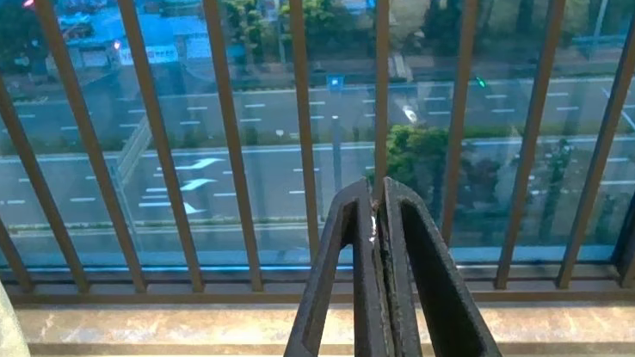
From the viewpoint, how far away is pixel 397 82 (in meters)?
0.922

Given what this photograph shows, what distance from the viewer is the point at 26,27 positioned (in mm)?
886

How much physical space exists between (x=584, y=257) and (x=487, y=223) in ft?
0.846

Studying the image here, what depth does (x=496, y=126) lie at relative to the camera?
96.9 cm

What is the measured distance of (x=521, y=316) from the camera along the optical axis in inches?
44.95

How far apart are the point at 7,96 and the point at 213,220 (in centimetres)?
41.9

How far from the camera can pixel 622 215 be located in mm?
1109

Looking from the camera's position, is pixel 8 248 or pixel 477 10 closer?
pixel 477 10

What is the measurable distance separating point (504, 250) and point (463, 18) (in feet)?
1.587

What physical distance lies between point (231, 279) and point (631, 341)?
0.830 m

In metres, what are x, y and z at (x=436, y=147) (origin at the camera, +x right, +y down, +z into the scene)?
(0.208, -0.055, 0.997)

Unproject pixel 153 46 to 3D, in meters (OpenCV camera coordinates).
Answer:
(-0.260, -0.206, 0.898)

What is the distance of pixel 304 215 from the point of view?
3.629ft

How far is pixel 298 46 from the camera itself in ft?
2.903

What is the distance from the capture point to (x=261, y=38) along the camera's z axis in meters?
0.884

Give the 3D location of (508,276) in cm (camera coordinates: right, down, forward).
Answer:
(39.7, 20.4, 115.5)

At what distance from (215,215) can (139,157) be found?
0.185m

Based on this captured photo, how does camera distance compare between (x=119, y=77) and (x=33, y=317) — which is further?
(x=33, y=317)

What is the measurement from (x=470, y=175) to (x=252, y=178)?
1.327ft

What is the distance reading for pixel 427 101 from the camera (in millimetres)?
940

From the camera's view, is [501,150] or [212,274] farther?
[212,274]
